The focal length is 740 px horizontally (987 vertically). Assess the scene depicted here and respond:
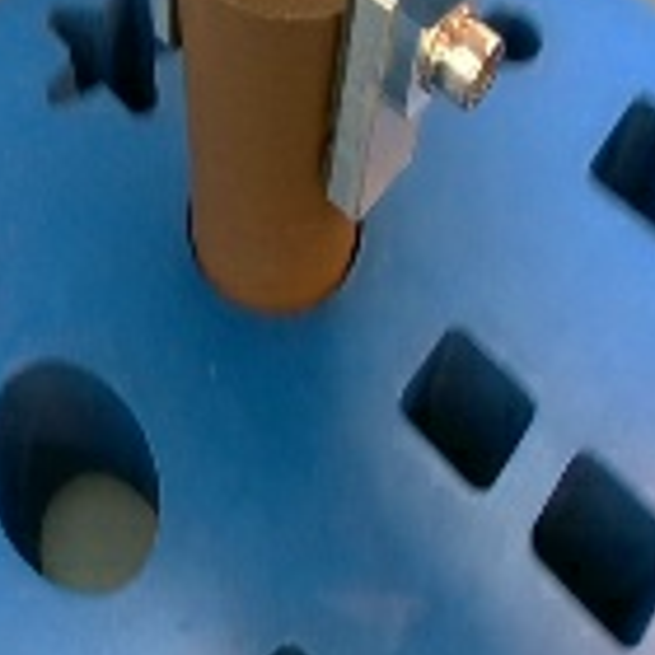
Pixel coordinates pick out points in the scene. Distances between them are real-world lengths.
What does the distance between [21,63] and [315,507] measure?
126 mm

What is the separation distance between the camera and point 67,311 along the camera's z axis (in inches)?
6.55

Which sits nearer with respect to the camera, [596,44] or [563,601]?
[563,601]

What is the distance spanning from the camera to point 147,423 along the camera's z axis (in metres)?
0.16

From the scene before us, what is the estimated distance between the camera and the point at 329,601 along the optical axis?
146mm

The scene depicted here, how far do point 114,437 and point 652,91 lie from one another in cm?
15.9

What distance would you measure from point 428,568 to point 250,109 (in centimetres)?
7.5

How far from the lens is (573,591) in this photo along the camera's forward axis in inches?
7.53

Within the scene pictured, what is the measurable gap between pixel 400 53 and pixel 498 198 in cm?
8.1

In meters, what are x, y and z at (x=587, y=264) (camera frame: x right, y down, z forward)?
(0.061, -0.012, 0.182)

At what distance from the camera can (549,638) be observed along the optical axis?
0.484ft

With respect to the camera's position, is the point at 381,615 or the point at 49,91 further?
the point at 49,91

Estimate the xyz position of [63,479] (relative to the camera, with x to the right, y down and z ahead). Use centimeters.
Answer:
(-7.3, 3.2, 19.8)

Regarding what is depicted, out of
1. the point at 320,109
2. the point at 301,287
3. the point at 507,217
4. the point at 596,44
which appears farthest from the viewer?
the point at 596,44

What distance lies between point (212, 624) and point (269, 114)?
0.240ft

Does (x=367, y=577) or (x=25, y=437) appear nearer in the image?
(x=367, y=577)

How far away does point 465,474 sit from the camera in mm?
198

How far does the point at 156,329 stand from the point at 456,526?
0.235ft

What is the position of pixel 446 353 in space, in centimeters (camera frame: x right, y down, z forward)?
(2.7, 0.4, 17.8)

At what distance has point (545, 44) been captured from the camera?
21.1cm

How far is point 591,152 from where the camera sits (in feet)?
0.65

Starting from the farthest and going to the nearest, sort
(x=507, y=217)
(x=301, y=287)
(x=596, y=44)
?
(x=596, y=44)
(x=507, y=217)
(x=301, y=287)

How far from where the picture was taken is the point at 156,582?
145 millimetres
